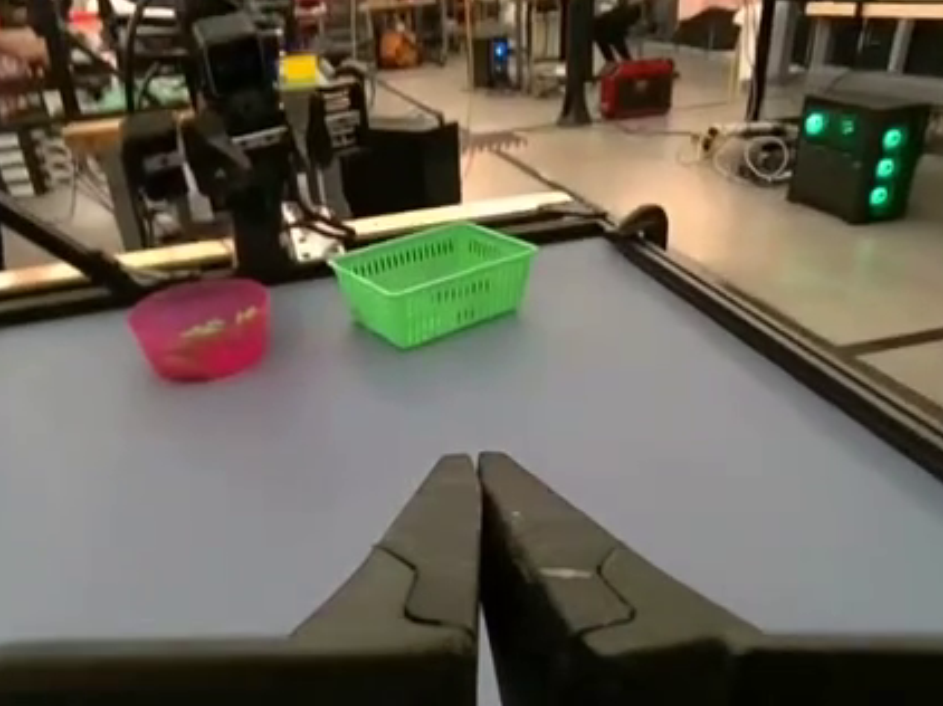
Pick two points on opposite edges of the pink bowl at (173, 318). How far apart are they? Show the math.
Actual span ≈ 10.0 cm
Opposite edges: (139, 343), (267, 318)
Span in pixels = √((267 - 139)² + (343 - 318)²) = 130 px
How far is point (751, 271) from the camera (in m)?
2.637
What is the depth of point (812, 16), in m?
3.229
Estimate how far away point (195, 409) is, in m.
0.542
